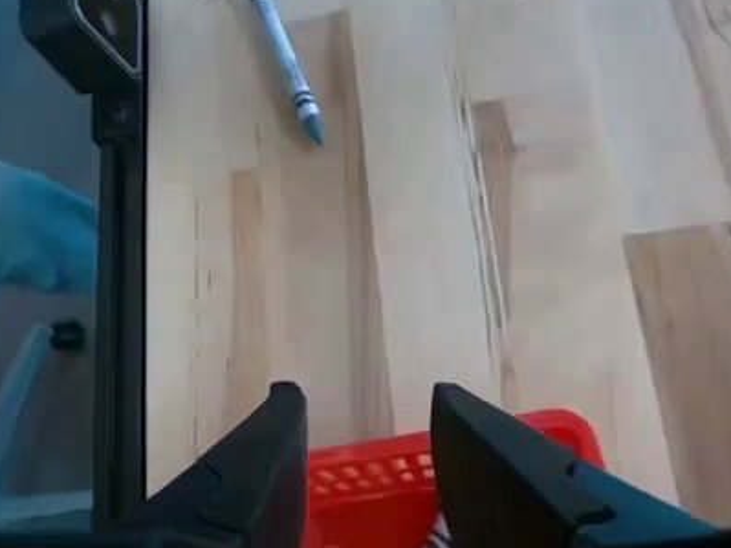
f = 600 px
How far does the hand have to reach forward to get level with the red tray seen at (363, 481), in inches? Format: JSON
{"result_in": 2.2}

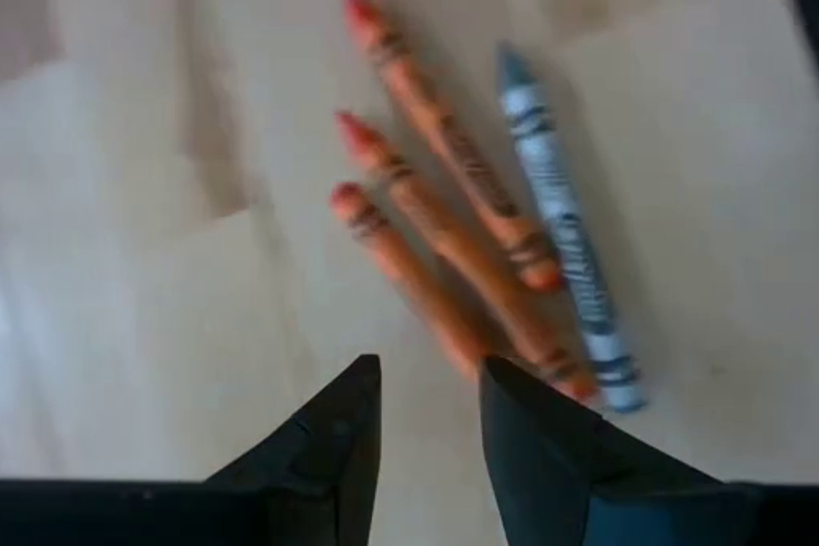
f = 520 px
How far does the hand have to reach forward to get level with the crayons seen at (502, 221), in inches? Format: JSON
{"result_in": 0.9}

